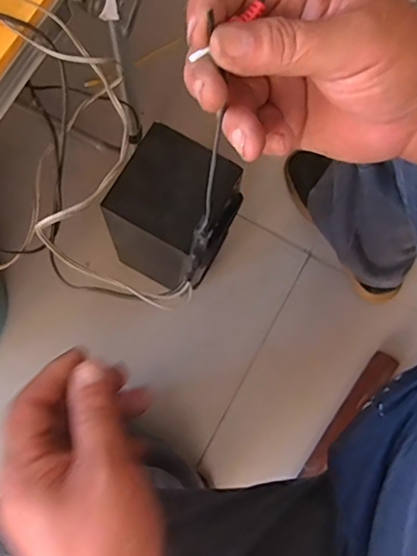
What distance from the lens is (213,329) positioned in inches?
33.63

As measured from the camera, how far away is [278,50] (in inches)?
8.26

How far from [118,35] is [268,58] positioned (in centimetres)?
34.7

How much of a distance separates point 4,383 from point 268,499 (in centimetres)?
53.2

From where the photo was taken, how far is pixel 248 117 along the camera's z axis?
0.226m

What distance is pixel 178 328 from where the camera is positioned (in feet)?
2.789

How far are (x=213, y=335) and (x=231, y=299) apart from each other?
65 mm

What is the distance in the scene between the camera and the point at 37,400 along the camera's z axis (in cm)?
28.9

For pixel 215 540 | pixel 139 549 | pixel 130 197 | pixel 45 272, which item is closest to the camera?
pixel 139 549

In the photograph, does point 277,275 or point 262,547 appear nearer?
point 262,547

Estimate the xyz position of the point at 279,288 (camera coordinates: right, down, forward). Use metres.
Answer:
(0.110, 0.015, 0.834)

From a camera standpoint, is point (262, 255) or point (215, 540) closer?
point (215, 540)

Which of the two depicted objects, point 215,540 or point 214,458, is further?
point 214,458

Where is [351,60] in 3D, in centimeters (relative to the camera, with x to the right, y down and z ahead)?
(5.8, -8.9, 21.2)

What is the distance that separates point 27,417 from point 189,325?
573mm

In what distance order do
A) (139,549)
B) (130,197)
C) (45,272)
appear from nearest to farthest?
(139,549) < (130,197) < (45,272)

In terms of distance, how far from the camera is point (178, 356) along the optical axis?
2.801 feet

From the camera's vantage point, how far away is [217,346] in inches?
33.71

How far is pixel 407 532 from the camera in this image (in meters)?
0.262

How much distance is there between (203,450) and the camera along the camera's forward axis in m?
0.837

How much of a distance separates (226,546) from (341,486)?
0.280 feet

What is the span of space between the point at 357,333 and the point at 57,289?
0.471m

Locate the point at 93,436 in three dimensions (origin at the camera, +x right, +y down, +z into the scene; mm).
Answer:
(-57, 78, 268)
